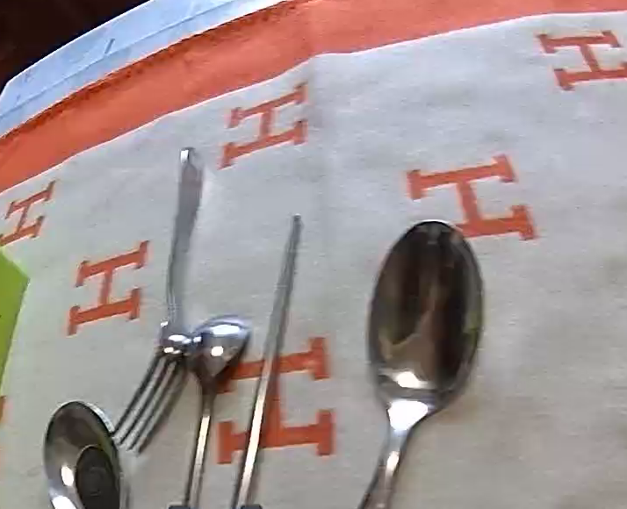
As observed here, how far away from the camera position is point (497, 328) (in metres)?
0.179

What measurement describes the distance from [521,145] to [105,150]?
9.52 inches

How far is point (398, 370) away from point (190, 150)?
0.174 metres

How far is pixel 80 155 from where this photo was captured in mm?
332

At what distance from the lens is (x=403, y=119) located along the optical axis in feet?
0.812

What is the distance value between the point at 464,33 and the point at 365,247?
5.79 inches

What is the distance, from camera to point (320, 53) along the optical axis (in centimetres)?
29.5

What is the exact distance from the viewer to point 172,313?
220mm

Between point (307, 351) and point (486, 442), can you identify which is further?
point (307, 351)

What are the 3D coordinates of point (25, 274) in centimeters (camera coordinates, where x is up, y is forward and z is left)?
(-0.6, 28.3, 16.6)

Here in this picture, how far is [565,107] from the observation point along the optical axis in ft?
0.733

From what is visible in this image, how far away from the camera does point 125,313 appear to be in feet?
0.787

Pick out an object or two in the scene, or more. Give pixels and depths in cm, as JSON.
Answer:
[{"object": "small spoon", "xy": [218, 347], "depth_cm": 20.7}, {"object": "large spoon", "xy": [424, 311], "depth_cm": 17.1}, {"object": "fork", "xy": [180, 269], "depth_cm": 24.1}, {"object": "thin metal chopstick", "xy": [273, 346], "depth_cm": 20.3}]

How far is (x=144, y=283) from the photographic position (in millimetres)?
246

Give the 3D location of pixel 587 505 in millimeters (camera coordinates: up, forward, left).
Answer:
(-69, 137, -88)

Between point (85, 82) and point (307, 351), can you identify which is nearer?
point (307, 351)

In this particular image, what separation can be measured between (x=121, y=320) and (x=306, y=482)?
0.121 m

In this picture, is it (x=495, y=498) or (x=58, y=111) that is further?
(x=58, y=111)
